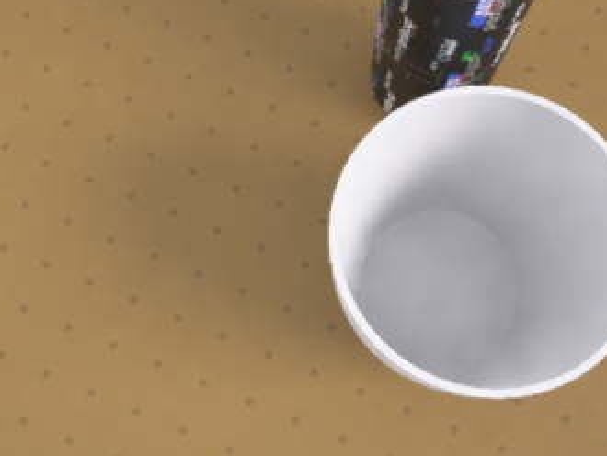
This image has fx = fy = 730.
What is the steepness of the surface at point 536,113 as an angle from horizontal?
88 deg

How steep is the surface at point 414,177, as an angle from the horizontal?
80 deg

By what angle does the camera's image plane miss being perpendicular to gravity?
14 deg

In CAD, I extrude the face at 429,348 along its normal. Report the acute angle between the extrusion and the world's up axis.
0 deg

